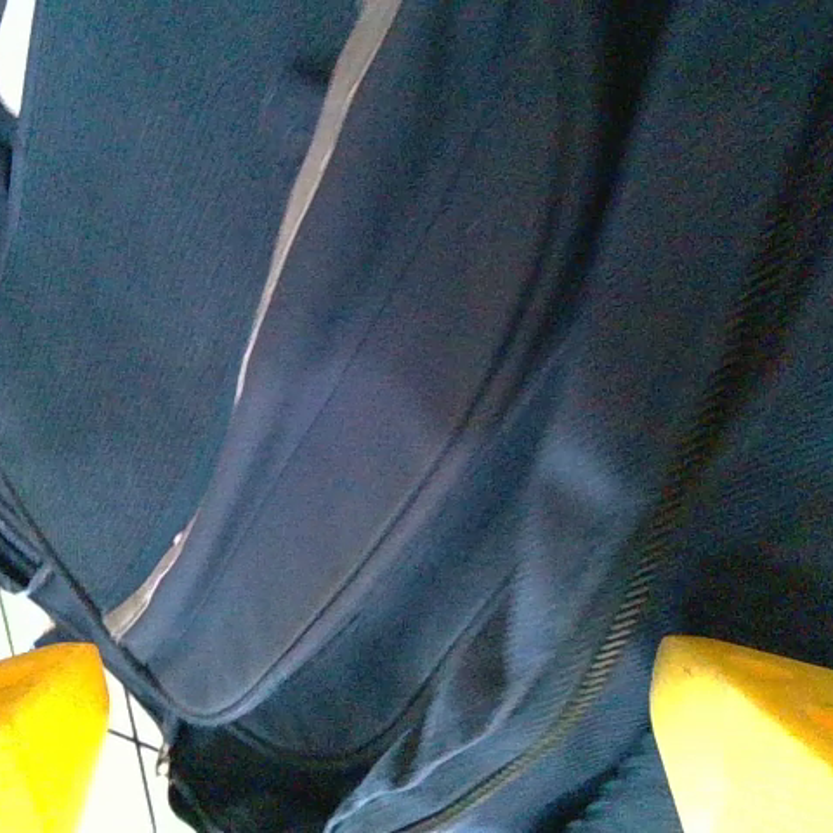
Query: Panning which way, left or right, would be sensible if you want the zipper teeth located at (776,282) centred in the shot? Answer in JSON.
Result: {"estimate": "right"}
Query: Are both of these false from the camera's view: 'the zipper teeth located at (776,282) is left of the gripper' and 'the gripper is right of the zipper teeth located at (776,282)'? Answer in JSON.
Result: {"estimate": "yes"}
